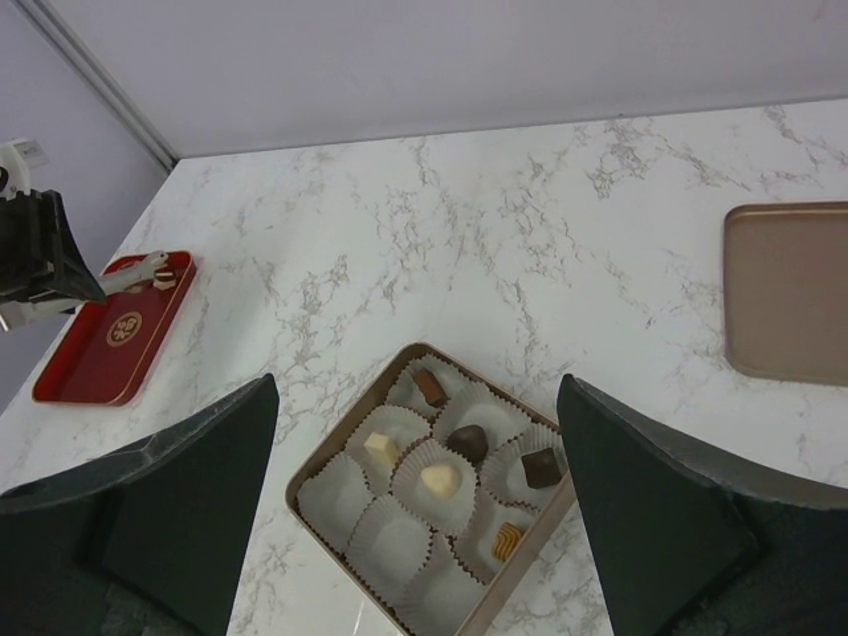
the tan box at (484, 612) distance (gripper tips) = 0.276 metres
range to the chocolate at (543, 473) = 0.411 metres
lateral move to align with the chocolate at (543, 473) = Right: 0.100 metres
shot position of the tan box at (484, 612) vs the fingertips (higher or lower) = Lower
